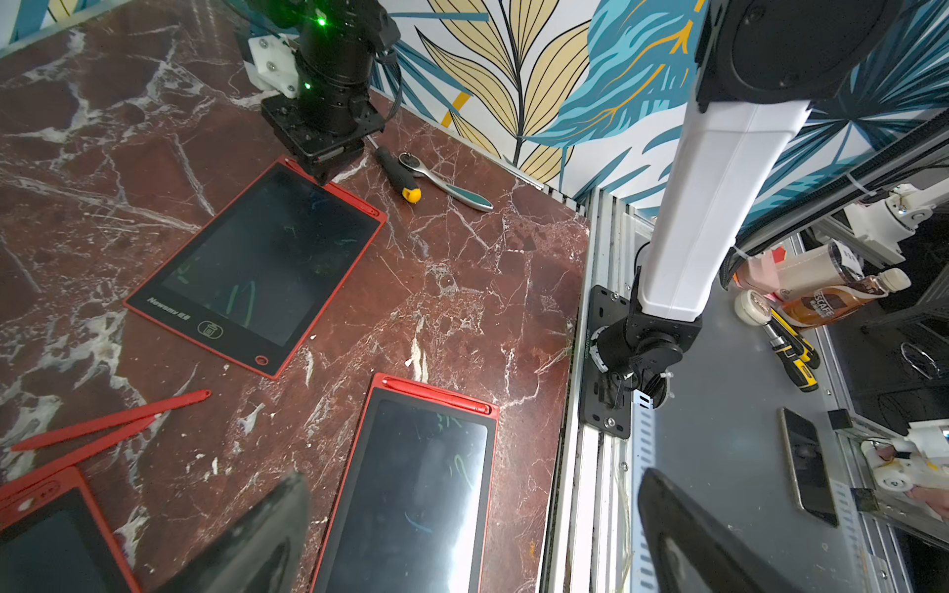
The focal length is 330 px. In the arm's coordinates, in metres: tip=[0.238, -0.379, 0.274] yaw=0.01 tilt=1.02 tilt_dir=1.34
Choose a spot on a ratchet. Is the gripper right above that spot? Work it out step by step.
Ratchet: pixel (452, 190)
Where the gripper would land: (373, 491)
Gap right in the picture: about 0.062 m
Gap up in the picture: about 0.359 m
Picture right, in the arm's axes = (cos(yaw), sin(yaw)) = (cos(0.01), sin(0.01)) = (1.000, 0.010)
Picture up, in the arm's axes = (-sin(yaw), cos(yaw)) = (-0.010, 1.000)
Move = gap right * picture right + gap up * picture up = 0.062 * (1.000, 0.010) + 0.359 * (-0.010, 1.000) = (0.058, 0.360) m
Goal = tip + move = (0.238, -0.379) + (0.058, 0.360) = (0.296, -0.019) m
Length of the move = sqrt(0.058^2 + 0.360^2) = 0.365 m
Lined up (within 0.02 m)? 0.365 >= 0.02, so no
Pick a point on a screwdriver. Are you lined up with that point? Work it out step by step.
Screwdriver: pixel (398, 174)
Where the gripper would land: (373, 491)
Gap right in the picture: about -0.019 m (measured in the arm's xy plane; from this camera angle, the point appears right of the landing spot)
Gap up in the picture: about 0.348 m
Picture right, in the arm's axes = (cos(yaw), sin(yaw)) = (cos(0.01), sin(0.01)) = (1.000, 0.010)
Picture up, in the arm's axes = (-sin(yaw), cos(yaw)) = (-0.010, 1.000)
Move = gap right * picture right + gap up * picture up = -0.019 * (1.000, 0.010) + 0.348 * (-0.010, 1.000) = (-0.022, 0.348) m
Goal = tip + move = (0.238, -0.379) + (-0.022, 0.348) = (0.216, -0.031) m
Length of the move = sqrt((-0.022)^2 + 0.348^2) = 0.349 m
Lined up (within 0.02 m)? 0.349 >= 0.02, so no
